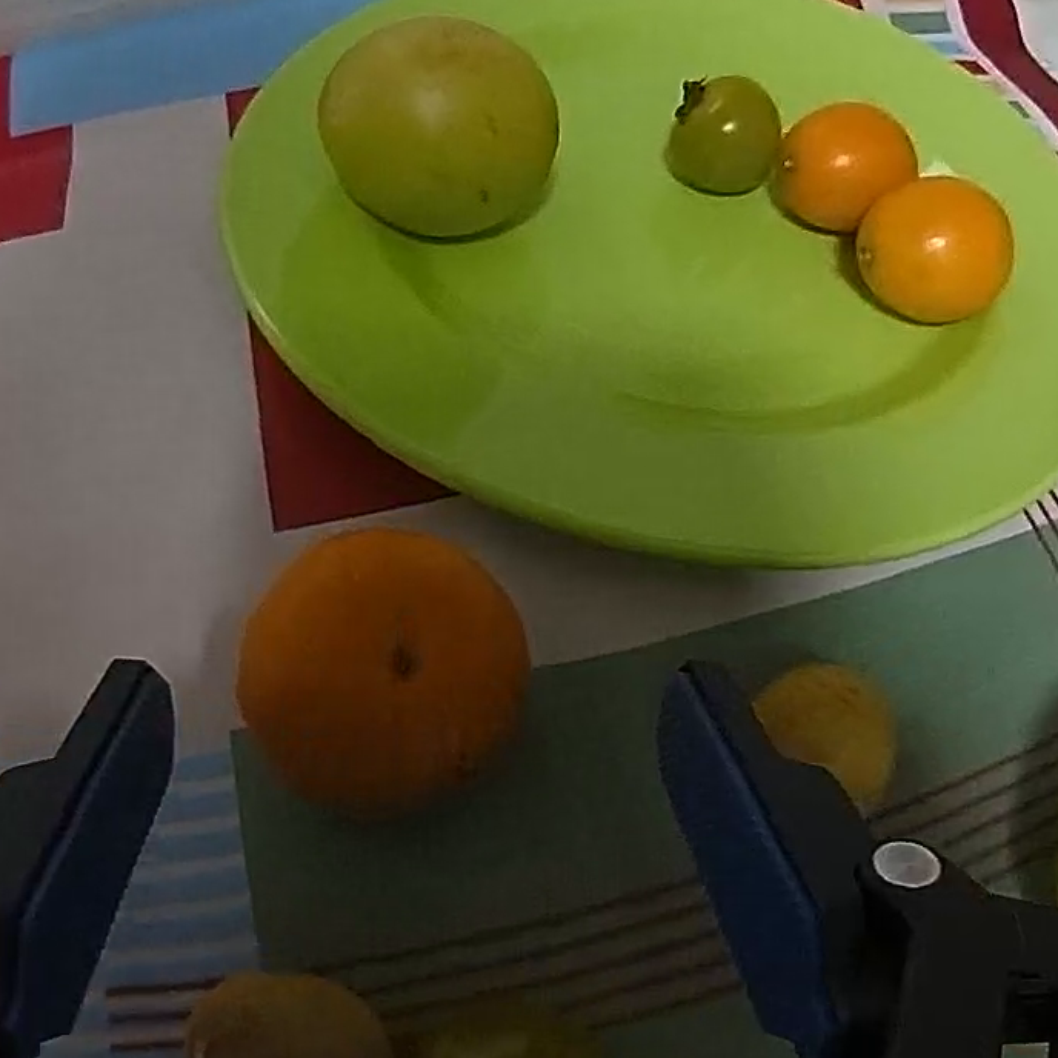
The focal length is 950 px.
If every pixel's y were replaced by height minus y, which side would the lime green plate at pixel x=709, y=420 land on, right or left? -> Right.
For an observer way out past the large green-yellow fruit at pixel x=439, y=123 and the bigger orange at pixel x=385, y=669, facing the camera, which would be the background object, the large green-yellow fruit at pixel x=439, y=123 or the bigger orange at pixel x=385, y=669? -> The bigger orange.
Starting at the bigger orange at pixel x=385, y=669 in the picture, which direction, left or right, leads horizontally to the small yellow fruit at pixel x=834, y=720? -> Right.
